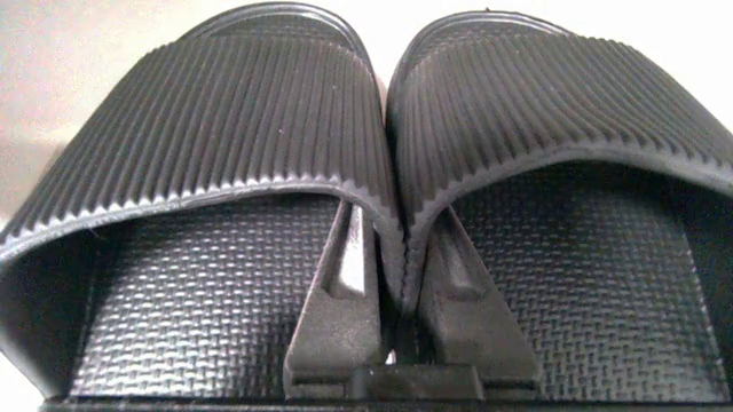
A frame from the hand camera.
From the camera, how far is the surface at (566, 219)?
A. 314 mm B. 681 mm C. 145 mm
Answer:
C
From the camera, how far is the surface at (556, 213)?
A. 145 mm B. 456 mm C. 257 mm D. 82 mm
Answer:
A
